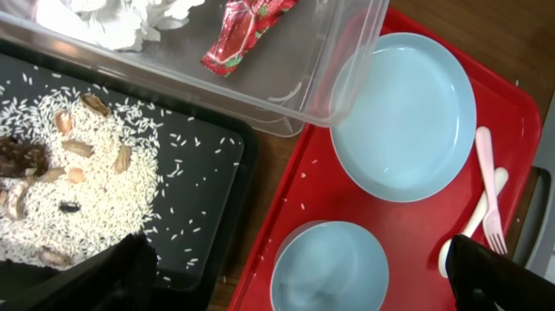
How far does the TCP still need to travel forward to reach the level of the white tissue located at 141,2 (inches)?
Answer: 8.1in
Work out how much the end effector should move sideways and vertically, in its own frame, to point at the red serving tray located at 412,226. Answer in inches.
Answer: Right: 5.2in and down: 6.9in
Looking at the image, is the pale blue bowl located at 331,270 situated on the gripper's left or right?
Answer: Right
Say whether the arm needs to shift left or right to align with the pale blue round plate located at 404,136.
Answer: Right
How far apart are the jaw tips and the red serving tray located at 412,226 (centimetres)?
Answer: 30.4cm
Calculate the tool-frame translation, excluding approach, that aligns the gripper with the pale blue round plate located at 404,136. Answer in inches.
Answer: Right: 4.7in and down: 3.0in
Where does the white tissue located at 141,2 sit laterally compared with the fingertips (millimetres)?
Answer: Left: 133mm
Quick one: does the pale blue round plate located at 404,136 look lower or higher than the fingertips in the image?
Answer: Higher
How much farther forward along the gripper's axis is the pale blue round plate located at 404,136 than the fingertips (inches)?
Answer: 9.8in
